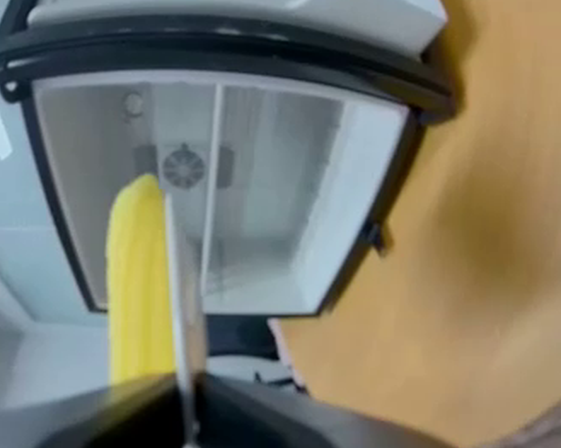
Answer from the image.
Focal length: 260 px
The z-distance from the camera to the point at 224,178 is 0.504 m.
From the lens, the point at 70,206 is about 0.252 m away.
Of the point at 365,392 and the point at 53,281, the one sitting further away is the point at 53,281.
